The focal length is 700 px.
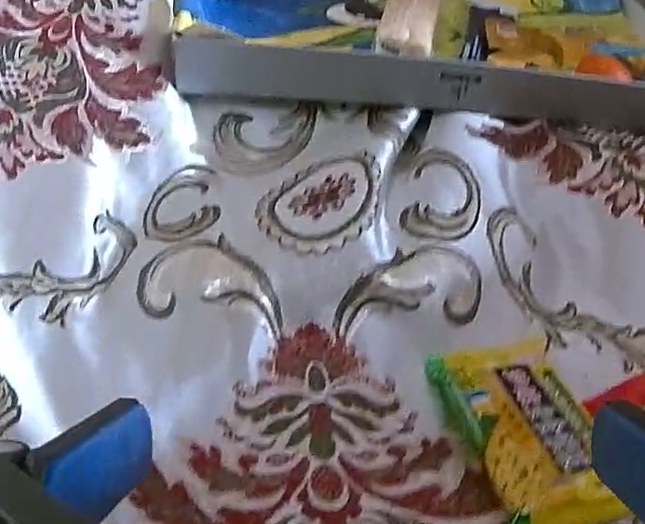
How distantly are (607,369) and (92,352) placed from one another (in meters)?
0.23

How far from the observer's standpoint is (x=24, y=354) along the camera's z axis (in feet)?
0.84

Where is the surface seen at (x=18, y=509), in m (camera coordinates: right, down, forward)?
(-0.039, 0.032, 0.078)

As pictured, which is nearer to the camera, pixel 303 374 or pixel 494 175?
pixel 303 374

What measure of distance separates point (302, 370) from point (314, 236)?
0.202 feet

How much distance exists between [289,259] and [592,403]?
15.0cm

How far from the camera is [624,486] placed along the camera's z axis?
0.12m

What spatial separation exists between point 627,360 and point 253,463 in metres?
0.18

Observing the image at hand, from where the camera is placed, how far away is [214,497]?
24.5 cm

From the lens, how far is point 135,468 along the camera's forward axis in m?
0.13

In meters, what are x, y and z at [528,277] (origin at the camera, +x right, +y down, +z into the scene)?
(0.100, 0.008, 0.328)

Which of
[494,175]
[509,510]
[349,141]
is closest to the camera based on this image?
[509,510]

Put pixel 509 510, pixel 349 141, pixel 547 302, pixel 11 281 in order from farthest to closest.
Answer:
pixel 349 141, pixel 547 302, pixel 11 281, pixel 509 510

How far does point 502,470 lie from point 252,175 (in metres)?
0.21

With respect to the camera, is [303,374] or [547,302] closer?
[303,374]

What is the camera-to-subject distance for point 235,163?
0.39 meters

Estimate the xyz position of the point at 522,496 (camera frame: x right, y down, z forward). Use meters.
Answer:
(0.068, 0.082, 0.223)

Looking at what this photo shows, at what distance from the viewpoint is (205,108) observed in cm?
40.7

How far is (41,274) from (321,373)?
0.13 meters

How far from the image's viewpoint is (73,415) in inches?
9.78

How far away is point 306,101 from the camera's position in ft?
1.36

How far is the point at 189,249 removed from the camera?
0.32 metres

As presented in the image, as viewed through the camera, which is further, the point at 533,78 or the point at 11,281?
the point at 533,78
